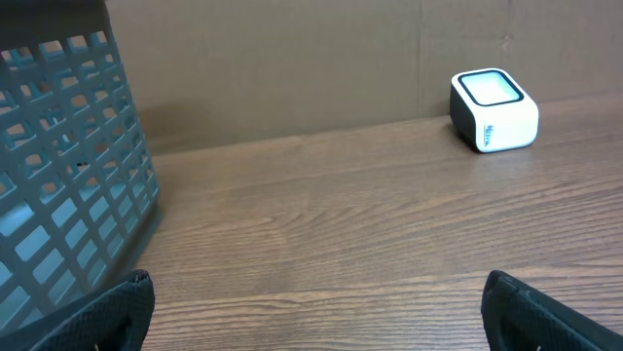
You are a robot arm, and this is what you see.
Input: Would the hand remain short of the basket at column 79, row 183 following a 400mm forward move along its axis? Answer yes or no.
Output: No
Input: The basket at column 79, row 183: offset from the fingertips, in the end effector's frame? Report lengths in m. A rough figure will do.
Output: Move 0.21m left, 0.05m down and 0.17m forward.
